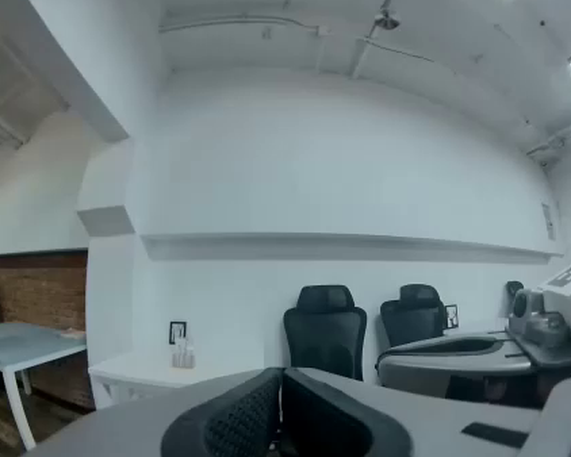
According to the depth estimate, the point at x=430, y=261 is 1.53 m from the camera.
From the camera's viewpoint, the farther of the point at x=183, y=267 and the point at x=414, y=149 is the point at x=414, y=149.
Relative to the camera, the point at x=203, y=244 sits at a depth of 1.37 m.
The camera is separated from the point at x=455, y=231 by 1.46 m.
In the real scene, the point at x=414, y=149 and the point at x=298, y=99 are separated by 1.08 m, point to point.
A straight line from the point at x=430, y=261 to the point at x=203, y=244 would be 1.83 m long.
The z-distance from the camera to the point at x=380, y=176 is 1.50 m.
